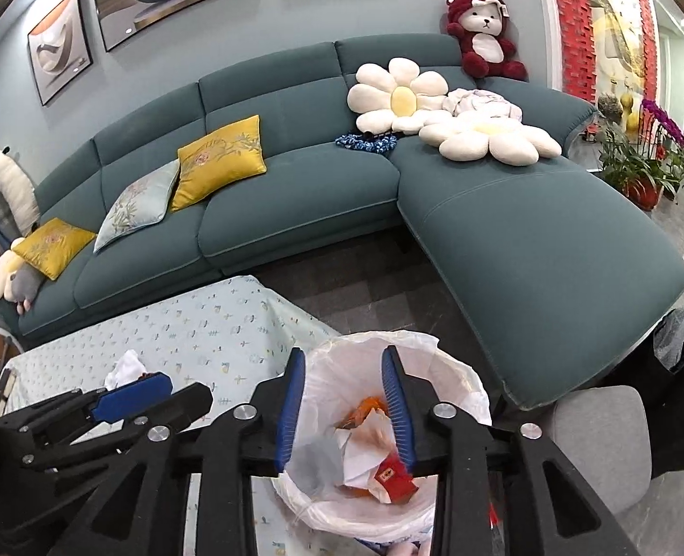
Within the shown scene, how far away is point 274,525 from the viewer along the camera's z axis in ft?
0.752

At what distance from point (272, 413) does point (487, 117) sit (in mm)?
1311

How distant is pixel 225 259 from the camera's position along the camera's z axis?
93.3 centimetres

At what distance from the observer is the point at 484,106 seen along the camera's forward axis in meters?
1.052

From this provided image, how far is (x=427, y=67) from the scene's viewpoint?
3.907 ft

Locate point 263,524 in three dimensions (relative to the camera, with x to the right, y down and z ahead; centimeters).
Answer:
(-8.9, 27.4, 23.0)

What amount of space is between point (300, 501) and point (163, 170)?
53.24 inches

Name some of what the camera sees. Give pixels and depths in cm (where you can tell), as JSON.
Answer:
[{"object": "white bag", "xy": [464, 388], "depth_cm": 30.0}, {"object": "grey stool", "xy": [596, 444]}]

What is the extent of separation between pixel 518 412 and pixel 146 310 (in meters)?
0.882

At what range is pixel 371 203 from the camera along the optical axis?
91.5cm

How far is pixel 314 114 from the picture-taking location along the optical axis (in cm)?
120.5

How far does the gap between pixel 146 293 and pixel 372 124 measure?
1153mm

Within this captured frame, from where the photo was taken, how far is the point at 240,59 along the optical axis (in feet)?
3.722

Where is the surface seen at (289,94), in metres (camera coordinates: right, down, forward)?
(-0.249, -0.882, 1.187)

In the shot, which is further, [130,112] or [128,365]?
[130,112]

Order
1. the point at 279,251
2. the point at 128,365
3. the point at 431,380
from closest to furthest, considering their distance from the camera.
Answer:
the point at 431,380 < the point at 128,365 < the point at 279,251

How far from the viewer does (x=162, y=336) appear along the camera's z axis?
0.477 metres

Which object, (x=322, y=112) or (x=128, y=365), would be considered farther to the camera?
(x=322, y=112)
